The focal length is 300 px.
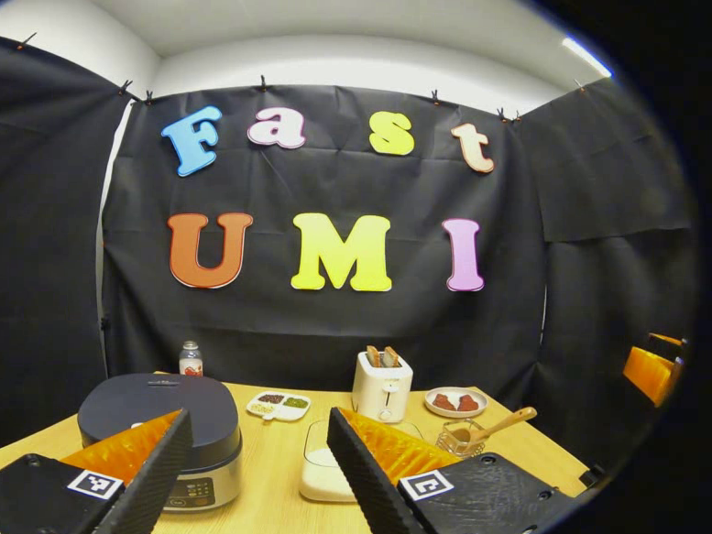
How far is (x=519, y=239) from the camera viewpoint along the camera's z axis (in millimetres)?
1006

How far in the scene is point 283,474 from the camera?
1.238 ft

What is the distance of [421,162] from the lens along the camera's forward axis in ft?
3.454

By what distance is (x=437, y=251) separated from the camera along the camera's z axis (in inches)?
40.40

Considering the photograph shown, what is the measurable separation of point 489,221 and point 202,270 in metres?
1.067

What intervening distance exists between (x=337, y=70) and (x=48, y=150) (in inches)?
48.64

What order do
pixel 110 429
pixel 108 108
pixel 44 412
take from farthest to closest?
pixel 108 108
pixel 44 412
pixel 110 429

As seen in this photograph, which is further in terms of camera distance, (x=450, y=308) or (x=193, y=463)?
(x=450, y=308)

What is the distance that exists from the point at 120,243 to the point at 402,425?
1.137 m

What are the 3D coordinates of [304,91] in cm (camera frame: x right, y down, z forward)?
(-14.7, -83.3, 100.4)

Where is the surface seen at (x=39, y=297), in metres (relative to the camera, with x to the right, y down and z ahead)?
(-0.987, 0.090, 0.514)

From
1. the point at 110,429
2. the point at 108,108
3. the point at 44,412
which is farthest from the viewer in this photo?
the point at 108,108

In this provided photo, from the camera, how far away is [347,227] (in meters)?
1.000

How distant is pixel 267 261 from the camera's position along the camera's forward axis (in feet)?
3.087

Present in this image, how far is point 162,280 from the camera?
84.9cm

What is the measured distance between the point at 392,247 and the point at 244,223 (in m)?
0.520

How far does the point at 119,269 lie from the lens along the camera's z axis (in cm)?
80.5

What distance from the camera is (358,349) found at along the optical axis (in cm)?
96.9

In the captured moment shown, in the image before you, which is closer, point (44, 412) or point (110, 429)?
point (110, 429)

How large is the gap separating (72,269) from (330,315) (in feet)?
3.104

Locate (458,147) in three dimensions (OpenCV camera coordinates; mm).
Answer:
(456, -549, 1066)

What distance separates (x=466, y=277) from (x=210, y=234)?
0.921 meters

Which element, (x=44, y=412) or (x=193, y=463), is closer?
(x=193, y=463)
